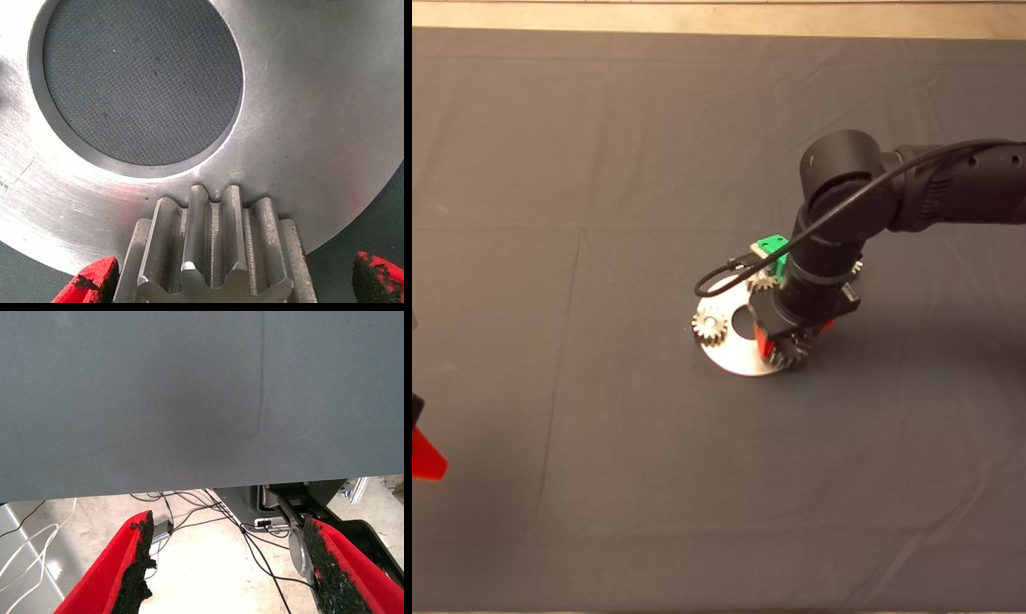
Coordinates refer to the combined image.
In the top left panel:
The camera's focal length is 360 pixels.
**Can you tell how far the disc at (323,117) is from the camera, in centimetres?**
The disc at (323,117) sits about 8.6 cm away.

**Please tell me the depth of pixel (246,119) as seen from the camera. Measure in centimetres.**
Approximately 8.8 cm.

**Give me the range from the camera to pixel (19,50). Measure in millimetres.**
The depth is 84 mm.

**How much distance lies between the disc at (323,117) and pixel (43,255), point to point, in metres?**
0.094 m or so.

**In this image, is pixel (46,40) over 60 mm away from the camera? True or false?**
true

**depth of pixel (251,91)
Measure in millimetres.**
85 mm from the camera.

